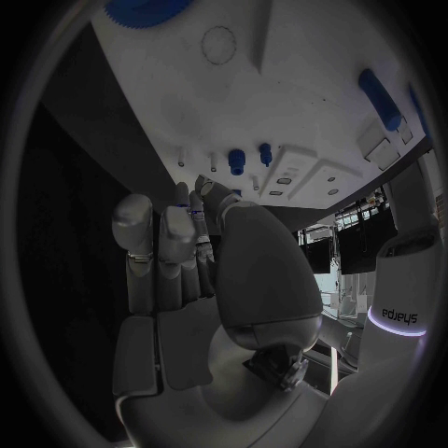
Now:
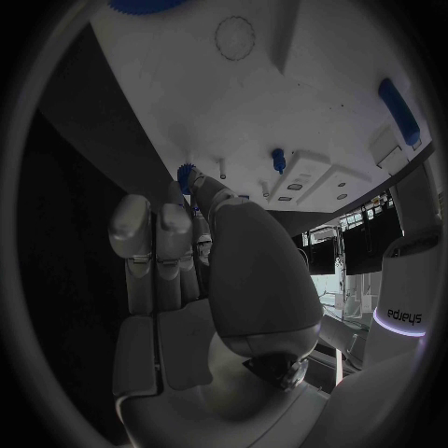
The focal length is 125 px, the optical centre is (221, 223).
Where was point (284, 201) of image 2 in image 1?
[275, 195]
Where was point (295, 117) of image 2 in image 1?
[278, 113]
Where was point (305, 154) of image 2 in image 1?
[291, 148]
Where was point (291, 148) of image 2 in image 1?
[278, 143]
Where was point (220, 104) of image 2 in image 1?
[209, 103]
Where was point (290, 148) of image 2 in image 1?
[277, 143]
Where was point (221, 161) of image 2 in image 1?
[212, 156]
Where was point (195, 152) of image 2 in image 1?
[188, 148]
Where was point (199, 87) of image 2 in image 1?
[190, 89]
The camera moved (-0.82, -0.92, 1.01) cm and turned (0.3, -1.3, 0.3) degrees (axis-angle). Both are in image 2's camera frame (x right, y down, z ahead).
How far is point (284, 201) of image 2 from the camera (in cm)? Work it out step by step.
Same point in image 1: (275, 195)
Lens distortion: too large to triangulate
Depth by eye ≈ 21.6 cm
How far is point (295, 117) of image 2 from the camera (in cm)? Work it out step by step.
Same point in image 1: (278, 113)
Lens distortion: too large to triangulate
Depth by eye ≈ 8.1 cm
